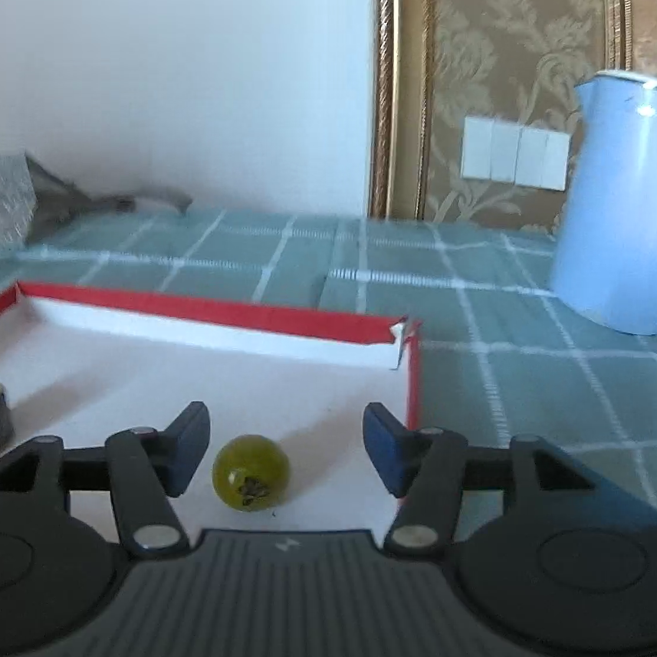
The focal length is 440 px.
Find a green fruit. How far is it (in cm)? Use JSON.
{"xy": [250, 472], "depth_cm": 17.2}
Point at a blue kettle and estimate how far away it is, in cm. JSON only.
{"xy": [644, 207], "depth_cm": 28.2}
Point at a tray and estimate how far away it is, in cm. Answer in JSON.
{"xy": [239, 313], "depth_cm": 28.8}
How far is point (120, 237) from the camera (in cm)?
49.9
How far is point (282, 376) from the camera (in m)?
0.270
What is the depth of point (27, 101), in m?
0.686
